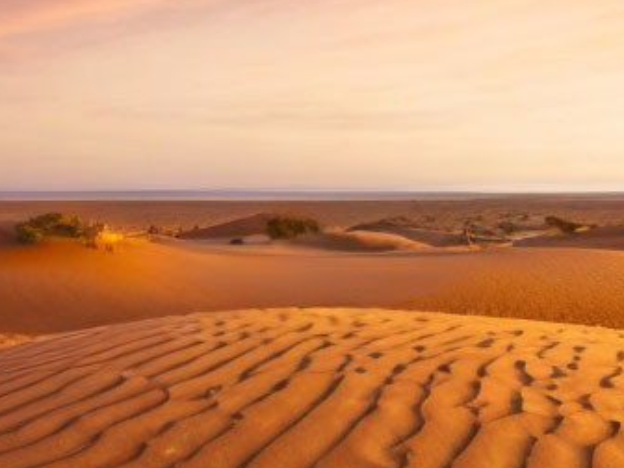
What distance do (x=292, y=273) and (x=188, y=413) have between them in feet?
39.5

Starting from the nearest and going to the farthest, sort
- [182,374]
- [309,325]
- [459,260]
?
[182,374] → [309,325] → [459,260]

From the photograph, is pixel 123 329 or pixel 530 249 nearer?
pixel 123 329

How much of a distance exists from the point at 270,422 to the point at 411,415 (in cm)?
72

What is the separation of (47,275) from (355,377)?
11358 mm

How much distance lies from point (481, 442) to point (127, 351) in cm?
319

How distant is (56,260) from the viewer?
16.1 meters

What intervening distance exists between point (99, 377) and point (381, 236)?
23005 millimetres

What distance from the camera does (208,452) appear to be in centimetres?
392

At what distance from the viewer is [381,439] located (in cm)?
391

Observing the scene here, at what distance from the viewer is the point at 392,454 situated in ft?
12.2

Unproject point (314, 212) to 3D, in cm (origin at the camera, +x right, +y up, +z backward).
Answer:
(78, 196, -7500)

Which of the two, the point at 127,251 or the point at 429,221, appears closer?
the point at 127,251

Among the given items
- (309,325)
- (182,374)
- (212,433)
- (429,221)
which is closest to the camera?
(212,433)

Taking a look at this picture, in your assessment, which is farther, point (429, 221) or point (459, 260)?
point (429, 221)

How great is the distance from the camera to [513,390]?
4.59 m

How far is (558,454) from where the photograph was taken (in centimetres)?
360

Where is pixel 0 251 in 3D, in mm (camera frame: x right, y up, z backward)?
(-5580, -301, -16469)

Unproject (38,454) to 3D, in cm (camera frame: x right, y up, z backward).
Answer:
(-121, -101, -410)

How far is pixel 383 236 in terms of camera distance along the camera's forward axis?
28142mm

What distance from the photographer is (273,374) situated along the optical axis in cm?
516

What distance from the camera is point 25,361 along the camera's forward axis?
637 centimetres

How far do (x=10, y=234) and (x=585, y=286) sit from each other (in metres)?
11.3
